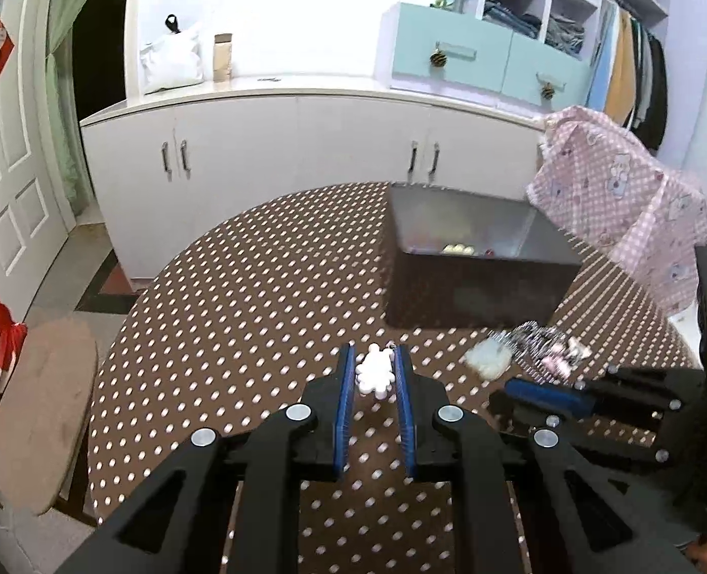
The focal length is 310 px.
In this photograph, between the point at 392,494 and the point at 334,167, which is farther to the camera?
the point at 334,167

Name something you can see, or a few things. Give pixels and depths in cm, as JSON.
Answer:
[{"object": "white flower charm", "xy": [373, 377], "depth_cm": 12.5}]

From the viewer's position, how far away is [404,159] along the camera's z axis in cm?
84.9

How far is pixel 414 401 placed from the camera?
8.5 centimetres

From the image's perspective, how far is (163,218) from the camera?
90.7 centimetres

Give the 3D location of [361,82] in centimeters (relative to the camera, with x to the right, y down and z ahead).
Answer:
(1.4, -64.9, 84.9)

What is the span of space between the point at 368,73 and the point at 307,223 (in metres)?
1.054

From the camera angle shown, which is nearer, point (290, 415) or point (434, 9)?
point (290, 415)

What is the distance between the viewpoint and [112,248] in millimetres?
1331

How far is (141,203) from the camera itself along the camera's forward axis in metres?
0.856

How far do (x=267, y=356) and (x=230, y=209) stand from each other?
846 mm

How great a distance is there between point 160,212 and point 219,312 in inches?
35.83

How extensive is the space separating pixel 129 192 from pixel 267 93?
57.3 centimetres

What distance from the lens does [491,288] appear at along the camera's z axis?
0.191 meters

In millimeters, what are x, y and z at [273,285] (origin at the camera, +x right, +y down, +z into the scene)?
(-63, -1, 239)

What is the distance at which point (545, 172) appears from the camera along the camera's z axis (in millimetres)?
840

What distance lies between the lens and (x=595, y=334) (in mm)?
220

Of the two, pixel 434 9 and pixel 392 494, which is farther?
pixel 434 9
